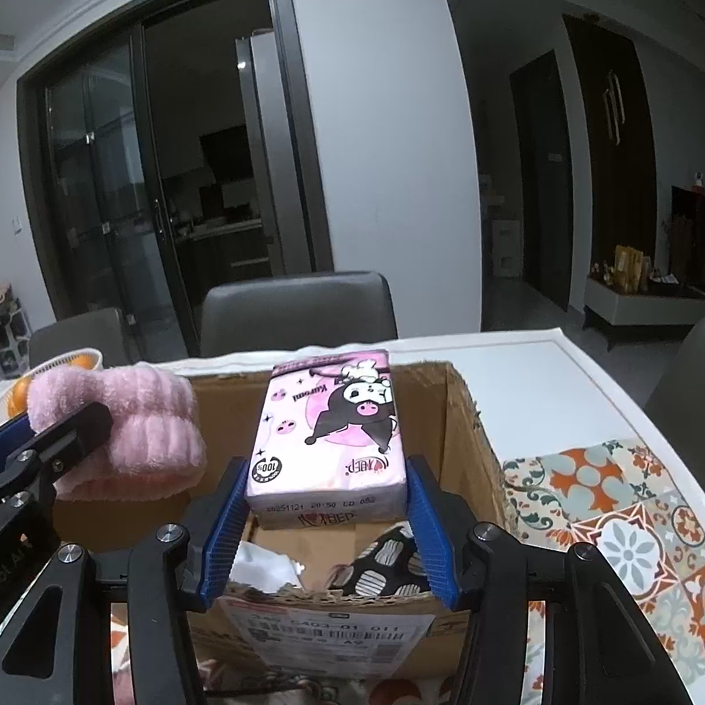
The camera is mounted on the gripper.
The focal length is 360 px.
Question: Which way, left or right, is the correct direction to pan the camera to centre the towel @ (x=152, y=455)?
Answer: left

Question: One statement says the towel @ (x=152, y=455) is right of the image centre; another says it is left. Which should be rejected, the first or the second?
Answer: the first

